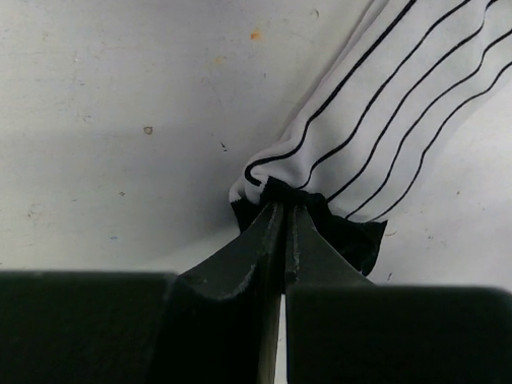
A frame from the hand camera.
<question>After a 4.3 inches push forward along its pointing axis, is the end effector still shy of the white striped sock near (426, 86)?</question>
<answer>no</answer>
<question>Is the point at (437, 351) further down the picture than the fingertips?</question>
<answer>yes</answer>
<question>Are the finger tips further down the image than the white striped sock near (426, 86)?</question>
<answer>yes</answer>
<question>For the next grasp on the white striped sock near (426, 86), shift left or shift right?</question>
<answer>right</answer>
